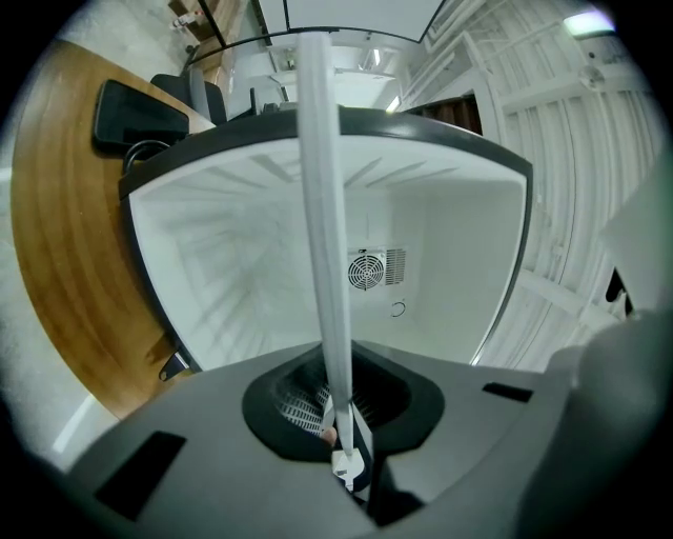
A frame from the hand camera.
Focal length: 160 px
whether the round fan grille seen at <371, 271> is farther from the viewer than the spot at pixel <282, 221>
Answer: yes
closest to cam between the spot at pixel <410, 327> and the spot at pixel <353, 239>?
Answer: spot at pixel <353, 239>
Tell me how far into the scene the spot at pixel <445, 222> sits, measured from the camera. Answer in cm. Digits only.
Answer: 25.6
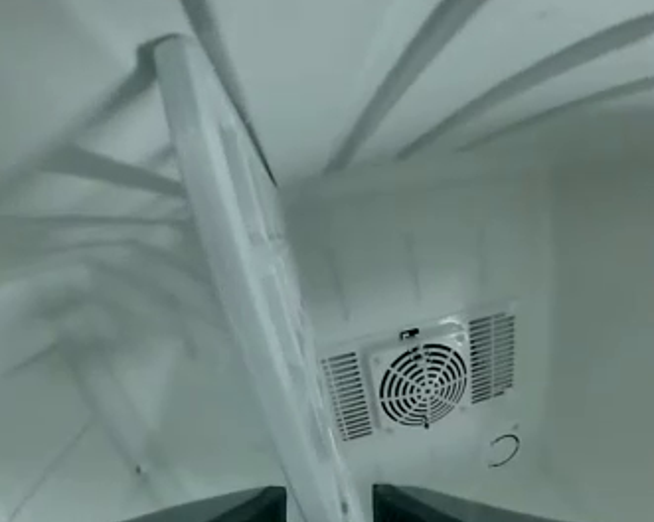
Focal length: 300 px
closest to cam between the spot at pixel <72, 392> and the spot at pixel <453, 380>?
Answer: spot at pixel <72, 392>
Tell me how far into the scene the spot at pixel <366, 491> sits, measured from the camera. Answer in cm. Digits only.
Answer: 24.1
